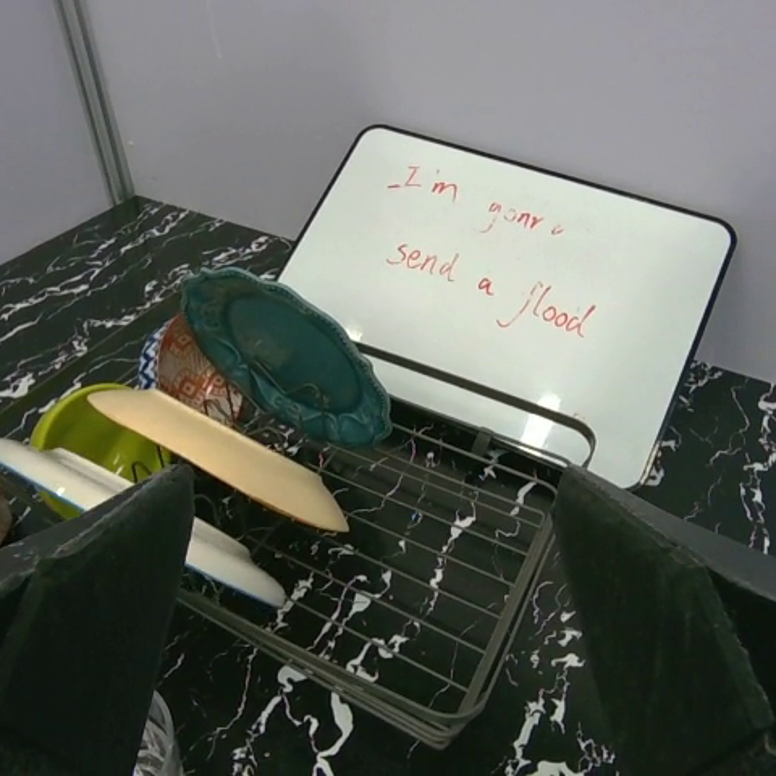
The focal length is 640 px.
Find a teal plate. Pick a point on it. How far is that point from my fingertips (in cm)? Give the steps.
Where the fingertips would meet: at (367, 477), depth ≈ 14.9 cm
Teal plate: at (274, 343), depth ≈ 53.6 cm
Ahead = object depth − fingertip depth = 53.6 − 14.9 = 38.7 cm
Right of the fingertips ≈ -8.3 cm
Down from the fingertips ≈ -6.3 cm
Distance = √(ahead² + right² + down²) = √(38.7² + (-8.3)² + (-6.3)²) = 40.1 cm
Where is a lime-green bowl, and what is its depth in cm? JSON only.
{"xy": [71, 427], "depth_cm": 47.2}
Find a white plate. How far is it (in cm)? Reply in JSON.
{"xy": [230, 566], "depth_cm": 35.8}
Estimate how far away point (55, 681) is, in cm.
8.5
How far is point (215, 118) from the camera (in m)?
0.85
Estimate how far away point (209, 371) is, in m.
0.60
